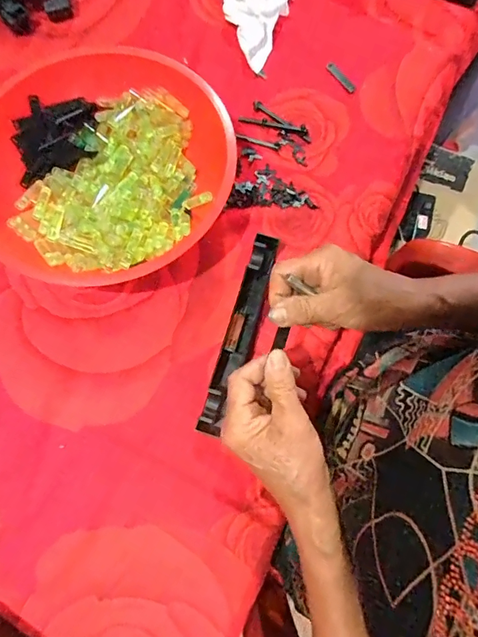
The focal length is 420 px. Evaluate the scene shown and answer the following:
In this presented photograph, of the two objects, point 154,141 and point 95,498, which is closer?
point 95,498

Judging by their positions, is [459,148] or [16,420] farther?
[459,148]

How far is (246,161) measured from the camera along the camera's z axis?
1.527 ft

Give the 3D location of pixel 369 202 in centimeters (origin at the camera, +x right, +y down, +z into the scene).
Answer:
(13.9, -12.6, 45.2)

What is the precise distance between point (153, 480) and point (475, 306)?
298mm

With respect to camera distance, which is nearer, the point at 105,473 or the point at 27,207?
the point at 105,473

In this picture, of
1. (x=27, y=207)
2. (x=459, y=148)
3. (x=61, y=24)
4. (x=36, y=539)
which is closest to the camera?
(x=36, y=539)

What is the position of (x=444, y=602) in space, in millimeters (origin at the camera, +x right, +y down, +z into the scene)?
(95, 132, 206)

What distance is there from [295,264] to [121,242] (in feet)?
0.558

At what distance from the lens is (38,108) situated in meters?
0.420

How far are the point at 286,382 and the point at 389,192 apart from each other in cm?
27.1

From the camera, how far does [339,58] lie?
0.488 m

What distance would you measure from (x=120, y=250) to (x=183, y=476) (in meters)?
0.211

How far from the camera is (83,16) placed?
0.513 meters

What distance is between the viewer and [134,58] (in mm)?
417

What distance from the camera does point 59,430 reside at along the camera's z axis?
385mm

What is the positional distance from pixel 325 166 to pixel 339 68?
132mm

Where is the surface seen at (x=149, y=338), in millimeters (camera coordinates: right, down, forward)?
(-86, 19, 404)

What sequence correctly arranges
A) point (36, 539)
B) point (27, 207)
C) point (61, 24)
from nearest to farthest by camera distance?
1. point (36, 539)
2. point (27, 207)
3. point (61, 24)

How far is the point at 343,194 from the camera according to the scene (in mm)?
454

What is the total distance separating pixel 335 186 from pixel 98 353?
302mm

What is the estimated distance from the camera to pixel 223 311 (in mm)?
411

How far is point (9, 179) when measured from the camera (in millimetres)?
413
